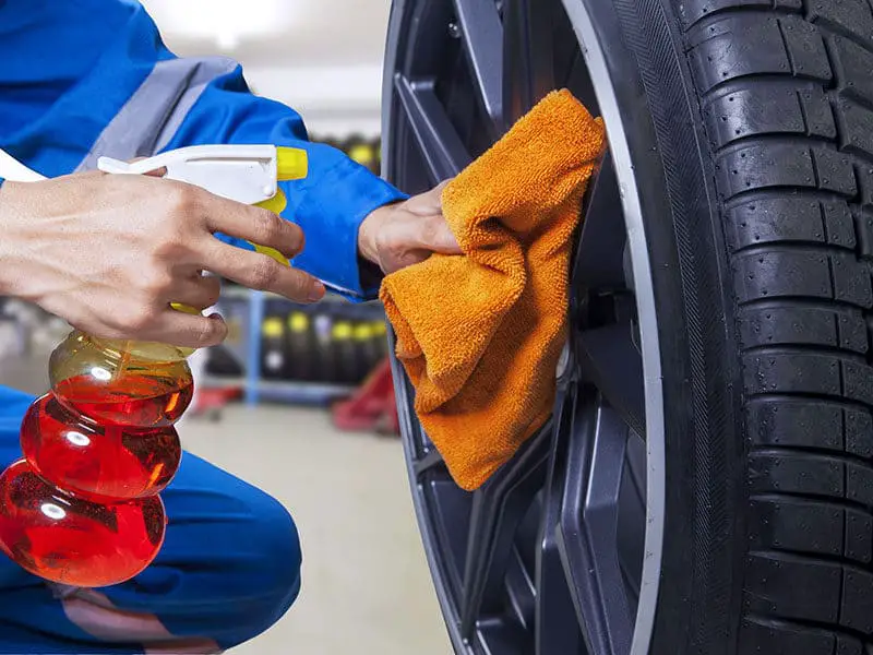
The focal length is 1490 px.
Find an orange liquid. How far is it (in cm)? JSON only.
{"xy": [97, 453], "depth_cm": 86.0}
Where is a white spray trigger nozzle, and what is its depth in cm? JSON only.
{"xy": [213, 169], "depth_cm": 75.6}
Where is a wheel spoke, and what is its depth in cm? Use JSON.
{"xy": [500, 527], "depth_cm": 98.1}
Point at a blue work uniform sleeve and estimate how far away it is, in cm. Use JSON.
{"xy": [309, 195], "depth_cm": 91.5}
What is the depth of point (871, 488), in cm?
70.1
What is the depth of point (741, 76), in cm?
69.4
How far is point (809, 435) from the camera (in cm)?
69.1
